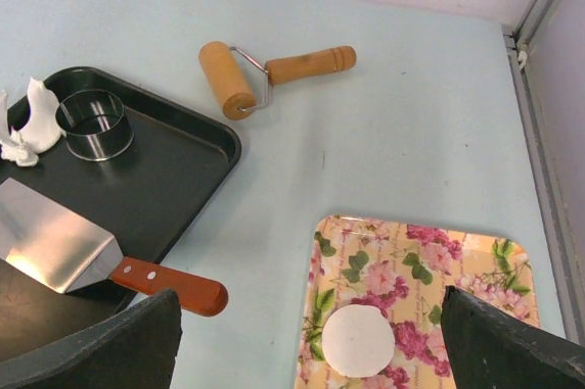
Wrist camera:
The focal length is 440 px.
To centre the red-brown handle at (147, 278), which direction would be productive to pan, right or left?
left
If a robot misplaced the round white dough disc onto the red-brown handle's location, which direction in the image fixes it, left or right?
right
